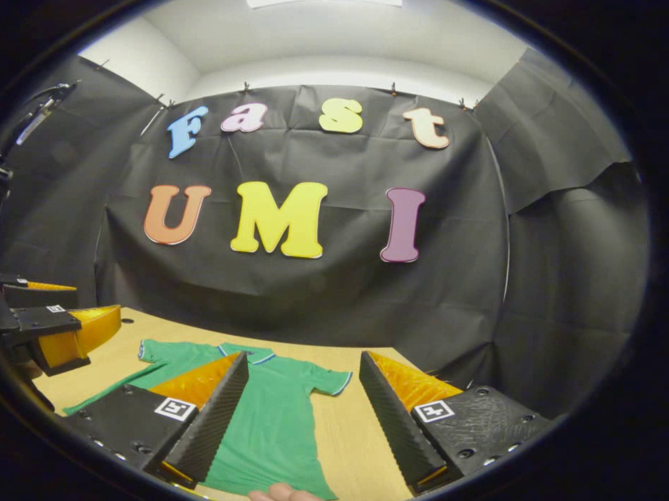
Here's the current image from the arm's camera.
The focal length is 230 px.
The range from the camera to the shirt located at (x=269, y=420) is 30.1 centimetres.
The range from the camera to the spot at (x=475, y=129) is 87.2 centimetres.
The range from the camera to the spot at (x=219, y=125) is 86.7 centimetres.
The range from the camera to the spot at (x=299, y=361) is 58.7 centimetres.
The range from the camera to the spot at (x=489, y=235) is 76.4 centimetres.
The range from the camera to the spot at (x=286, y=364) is 55.4 centimetres.
